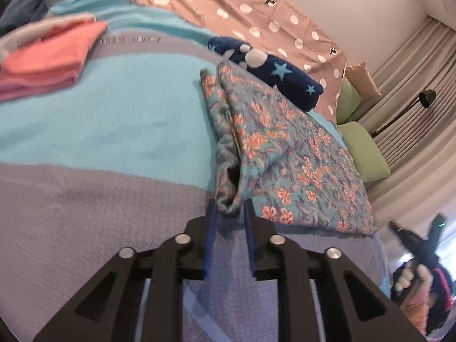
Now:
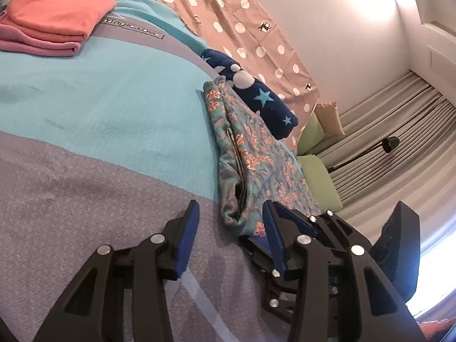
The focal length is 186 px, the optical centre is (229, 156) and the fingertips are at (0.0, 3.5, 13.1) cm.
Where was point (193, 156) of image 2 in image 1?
[186, 147]
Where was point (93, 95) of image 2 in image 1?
[88, 114]
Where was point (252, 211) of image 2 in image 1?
[256, 195]
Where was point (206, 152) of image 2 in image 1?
[202, 140]
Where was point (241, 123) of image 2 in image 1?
[246, 102]
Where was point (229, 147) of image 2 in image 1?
[226, 130]
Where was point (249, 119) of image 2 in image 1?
[261, 96]
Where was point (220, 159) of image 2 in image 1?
[218, 145]
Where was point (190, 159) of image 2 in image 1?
[182, 150]
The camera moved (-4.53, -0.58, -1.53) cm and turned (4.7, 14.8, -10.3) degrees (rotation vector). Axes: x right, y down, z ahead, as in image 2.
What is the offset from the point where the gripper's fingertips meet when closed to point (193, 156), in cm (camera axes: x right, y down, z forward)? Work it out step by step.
In image 1: (186, 147)
Lens distortion: small
Corrected for the turn = (186, 147) rotated by (-4.7, -14.8, 10.3) degrees = (133, 149)
Shift in x = 133 − 193 = -60 px
Pixels from centre = 133 − 229 = -96 px
Depth = (focal length × move right − pixels from centre × move ahead) / shift = (186 × (-4.53) − (-96) × (-1.53)) / (-60) = (-842.58 − 146.88) / (-60) = -989.46 / (-60) = 16.5 cm
Right of the camera = (x − centre x) × depth / focal length = (193 − 229) × 16.5 / 186 = -3.2 cm
Down from the camera = (y − centre y) × depth / focal length = (156 − 156) × 16.5 / 186 = 0.0 cm
From the fingertips = (right, down, depth) − fingertips = (-3.2, 0.0, 16.5) − (0.0, 3.5, 13.1) = (-3.2, -3.5, 3.4) cm
Between the fingers? no
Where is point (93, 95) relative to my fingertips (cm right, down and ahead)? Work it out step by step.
In image 1: (88, 114)
Lens distortion: too large to triangulate
Depth by eye ≈ 12.3 cm
Right of the camera ≈ -12.0 cm
Down from the camera ≈ -5.4 cm
From the fingertips = (right, down, depth) − fingertips = (-12.0, -5.4, 12.3) − (0.0, 3.5, 13.1) = (-12.0, -8.9, -0.8) cm
Between the fingers? no
